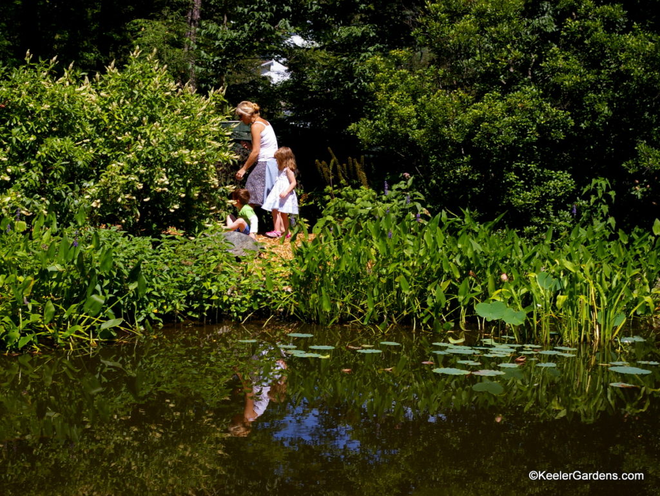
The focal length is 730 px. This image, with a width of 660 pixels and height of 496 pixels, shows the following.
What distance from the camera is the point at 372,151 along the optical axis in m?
12.8

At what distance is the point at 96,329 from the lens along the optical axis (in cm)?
486

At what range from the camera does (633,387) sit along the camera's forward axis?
4.04m

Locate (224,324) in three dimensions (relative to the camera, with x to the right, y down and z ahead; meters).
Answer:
(-0.83, 0.60, 5.70)

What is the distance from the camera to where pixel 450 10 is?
9742 mm

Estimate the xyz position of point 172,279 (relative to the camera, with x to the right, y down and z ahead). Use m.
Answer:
(-1.19, 0.24, 5.50)

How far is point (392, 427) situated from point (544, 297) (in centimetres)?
233

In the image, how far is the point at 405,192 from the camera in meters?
9.52

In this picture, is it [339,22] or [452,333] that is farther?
[339,22]

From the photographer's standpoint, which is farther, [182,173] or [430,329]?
[182,173]

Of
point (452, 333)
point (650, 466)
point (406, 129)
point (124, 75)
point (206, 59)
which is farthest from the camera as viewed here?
point (206, 59)

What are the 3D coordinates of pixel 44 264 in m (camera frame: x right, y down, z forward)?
(-1.81, 0.10, 4.59)

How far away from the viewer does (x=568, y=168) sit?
9031 millimetres

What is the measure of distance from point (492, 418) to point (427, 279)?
230 cm

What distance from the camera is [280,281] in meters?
5.91

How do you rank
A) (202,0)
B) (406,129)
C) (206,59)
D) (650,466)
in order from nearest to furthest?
(650,466), (406,129), (206,59), (202,0)

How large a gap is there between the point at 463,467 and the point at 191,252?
136 inches

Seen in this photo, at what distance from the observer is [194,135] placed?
23.9ft

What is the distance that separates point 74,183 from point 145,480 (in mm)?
4503

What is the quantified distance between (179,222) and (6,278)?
9.87 ft

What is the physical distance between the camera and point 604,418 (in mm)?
3488

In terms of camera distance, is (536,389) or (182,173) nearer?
(536,389)

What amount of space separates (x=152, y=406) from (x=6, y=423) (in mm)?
653
